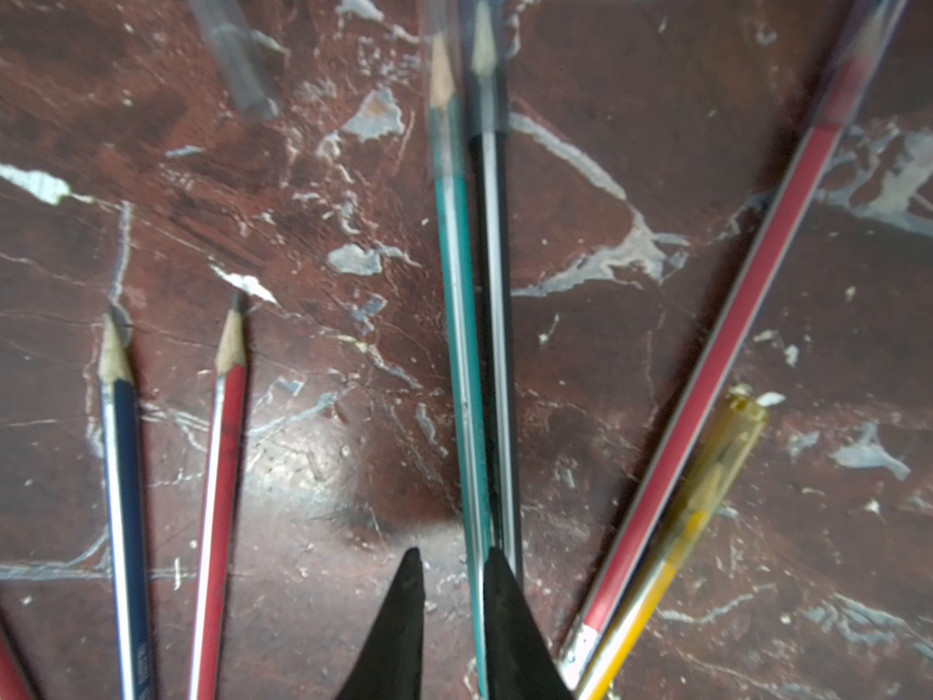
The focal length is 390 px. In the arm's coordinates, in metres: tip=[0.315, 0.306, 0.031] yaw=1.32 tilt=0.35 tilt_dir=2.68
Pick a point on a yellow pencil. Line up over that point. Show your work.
Yellow pencil: at (735, 429)
Where the gripper would land: (449, 526)
Gap right in the picture ≈ 0.077 m
Gap up in the picture ≈ 0.028 m
Picture right, in the arm's axes = (cos(yaw), sin(yaw)) = (cos(1.32), sin(1.32)) = (0.248, 0.969)
Picture up, in the arm's axes = (-sin(yaw), cos(yaw)) = (-0.969, 0.248)
Move = gap right × picture right + gap up × picture up = 0.077 × (0.248, 0.969) + 0.028 × (-0.969, 0.248) = (-0.008, 0.082) m
Target = tip + move = (0.315, 0.306) + (-0.008, 0.082) = (0.307, 0.388) m
Distance to move = √((-0.008)² + 0.082²) = 0.082 m
Lined up already (within 0.02 m)? 0.082 ≥ 0.02, so no
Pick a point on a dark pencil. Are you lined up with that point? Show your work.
Dark pencil: at (117, 382)
Where the gripper would land: (449, 526)
Gap right in the picture ≈ -0.082 m
Gap up in the picture ≈ 0.042 m
Picture right, in the arm's axes = (cos(yaw), sin(yaw)) = (cos(1.32), sin(1.32)) = (0.248, 0.969)
Picture up, in the arm's axes = (-sin(yaw), cos(yaw)) = (-0.969, 0.248)
Move = gap right × picture right + gap up × picture up = -0.082 × (0.248, 0.969) + 0.042 × (-0.969, 0.248) = (-0.061, -0.069) m
Target = tip + move = (0.315, 0.306) + (-0.061, -0.069) = (0.254, 0.237) m
Distance to move = √((-0.061)² + (-0.069)²) = 0.092 m
Lined up (within 0.02 m)? 0.092 ≥ 0.02, so no
